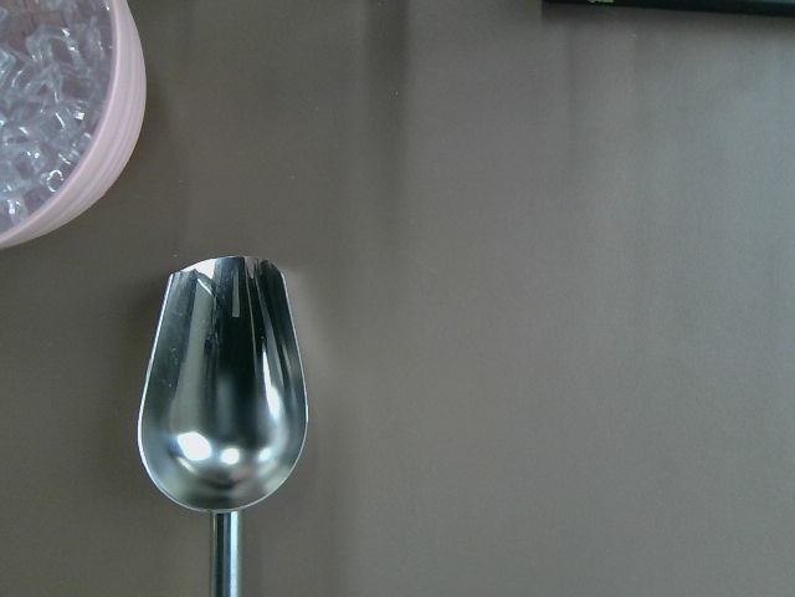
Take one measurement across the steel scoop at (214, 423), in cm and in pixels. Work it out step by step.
Actual size ≈ 9.6 cm
Edges: (139, 411), (304, 439)
Apparent size = sqrt((304 - 139)^2 + (439 - 411)^2) = 167 px
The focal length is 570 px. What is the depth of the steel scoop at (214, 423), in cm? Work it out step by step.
Distance = focal length * actual size / apparent size = 570 * 9.6 / 167 = 32.8 cm
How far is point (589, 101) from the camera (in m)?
0.35
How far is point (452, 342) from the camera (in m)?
0.36
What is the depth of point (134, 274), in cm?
36.3
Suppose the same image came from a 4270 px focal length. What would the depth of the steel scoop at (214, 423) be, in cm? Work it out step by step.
Distance = focal length * actual size / apparent size = 4270 * 9.6 / 167 = 245.5 cm
